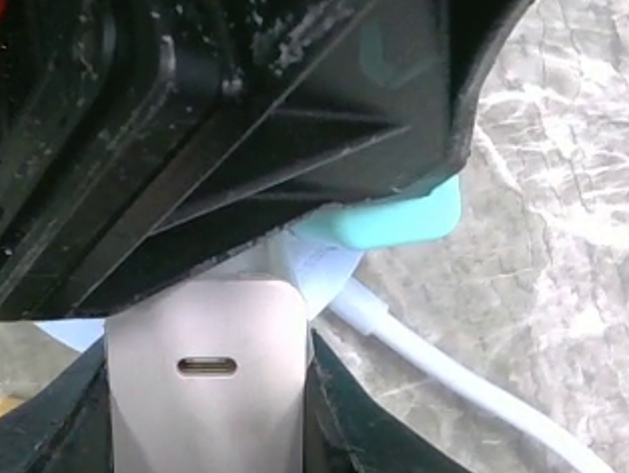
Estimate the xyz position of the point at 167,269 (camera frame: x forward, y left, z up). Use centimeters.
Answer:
(10.2, 1.9, -0.4)

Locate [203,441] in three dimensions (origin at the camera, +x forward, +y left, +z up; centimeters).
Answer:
(11.9, 1.7, -3.1)

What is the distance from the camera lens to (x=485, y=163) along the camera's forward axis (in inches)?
9.13

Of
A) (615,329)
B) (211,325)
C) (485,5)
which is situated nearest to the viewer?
(485,5)

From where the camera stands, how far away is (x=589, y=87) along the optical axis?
0.239 metres

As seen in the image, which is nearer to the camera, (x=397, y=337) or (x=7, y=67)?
(x=7, y=67)

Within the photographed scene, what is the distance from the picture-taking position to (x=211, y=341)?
0.381ft

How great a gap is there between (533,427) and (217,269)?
155 mm

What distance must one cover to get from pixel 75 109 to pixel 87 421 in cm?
5.2

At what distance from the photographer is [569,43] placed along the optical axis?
0.236 meters

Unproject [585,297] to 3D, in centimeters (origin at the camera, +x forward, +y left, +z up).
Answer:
(24.3, -8.1, -1.8)

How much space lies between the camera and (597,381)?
0.246m

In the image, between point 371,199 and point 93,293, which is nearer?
point 93,293

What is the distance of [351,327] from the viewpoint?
0.224 metres

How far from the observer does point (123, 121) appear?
0.059 metres

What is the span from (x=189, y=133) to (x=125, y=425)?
0.230 ft

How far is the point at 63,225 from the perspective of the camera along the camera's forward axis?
69mm

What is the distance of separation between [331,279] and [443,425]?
8.3cm

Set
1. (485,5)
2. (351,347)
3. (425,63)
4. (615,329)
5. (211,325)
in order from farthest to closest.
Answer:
(615,329) > (351,347) > (211,325) > (425,63) > (485,5)

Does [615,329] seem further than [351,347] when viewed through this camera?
Yes

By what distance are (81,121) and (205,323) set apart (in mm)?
57

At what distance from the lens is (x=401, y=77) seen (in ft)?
0.316

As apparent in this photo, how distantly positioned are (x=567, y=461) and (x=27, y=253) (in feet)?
0.693
